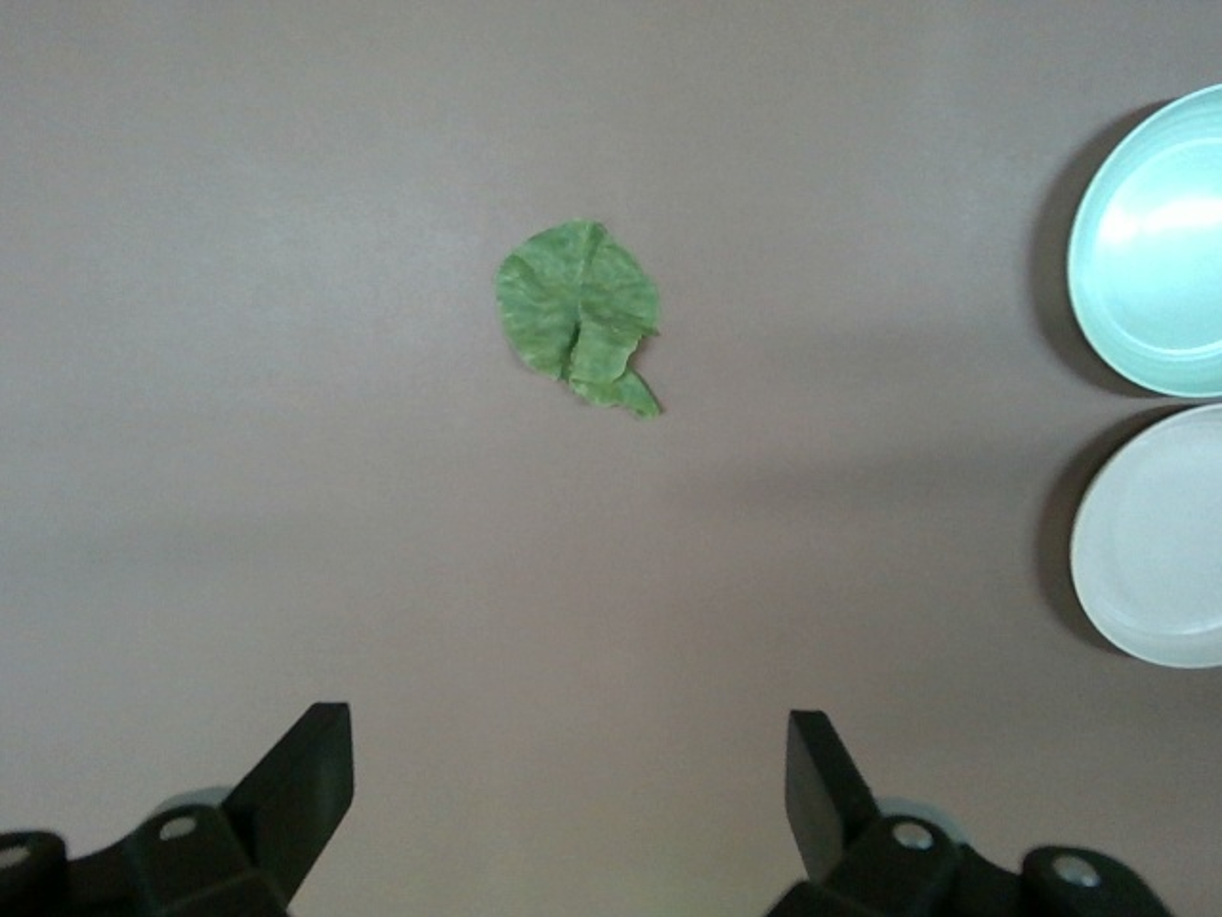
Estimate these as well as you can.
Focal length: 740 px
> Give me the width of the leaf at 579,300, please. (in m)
Approximately 0.109m.
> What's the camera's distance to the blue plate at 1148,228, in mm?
Approximately 493mm.
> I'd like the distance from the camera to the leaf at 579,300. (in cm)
Approximately 51.3cm.
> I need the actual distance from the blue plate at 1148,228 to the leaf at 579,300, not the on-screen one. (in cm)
Approximately 38.7cm.
